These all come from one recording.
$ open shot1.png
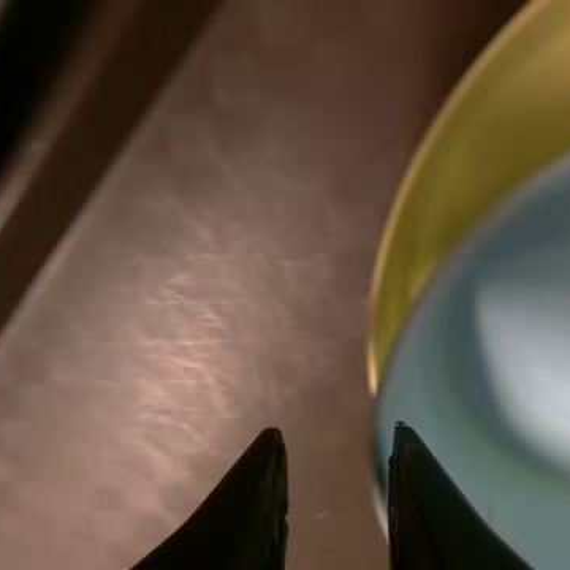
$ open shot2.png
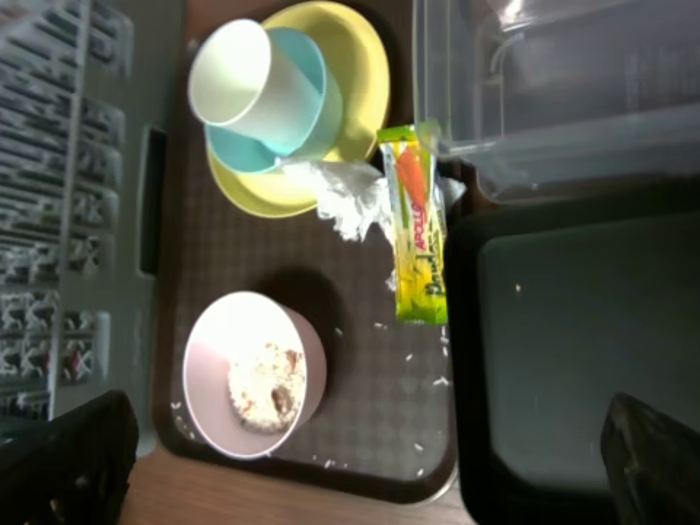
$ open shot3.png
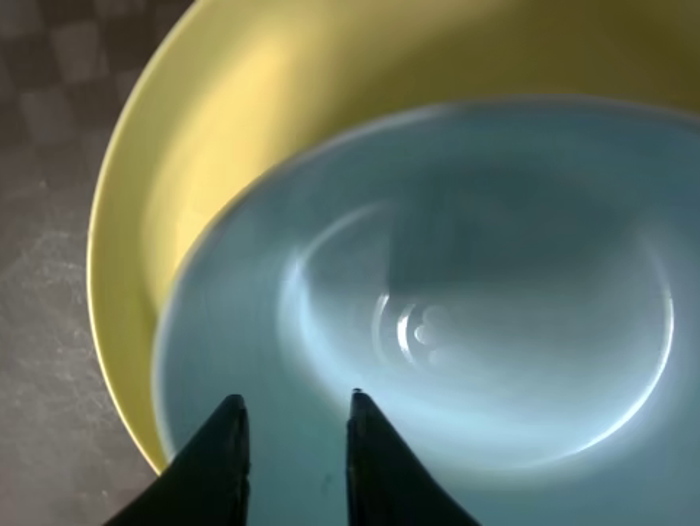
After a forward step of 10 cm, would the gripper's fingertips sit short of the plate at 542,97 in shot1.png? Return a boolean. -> false
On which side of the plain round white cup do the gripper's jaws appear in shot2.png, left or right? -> right
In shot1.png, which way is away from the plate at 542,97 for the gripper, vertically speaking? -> down
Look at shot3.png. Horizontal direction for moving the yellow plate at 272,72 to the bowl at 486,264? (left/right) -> right
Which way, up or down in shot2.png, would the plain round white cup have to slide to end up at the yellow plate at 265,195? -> down
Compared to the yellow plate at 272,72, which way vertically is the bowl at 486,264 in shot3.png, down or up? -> down
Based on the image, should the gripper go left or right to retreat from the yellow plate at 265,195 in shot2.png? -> right
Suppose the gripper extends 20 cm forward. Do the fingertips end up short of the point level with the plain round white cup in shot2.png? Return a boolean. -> true
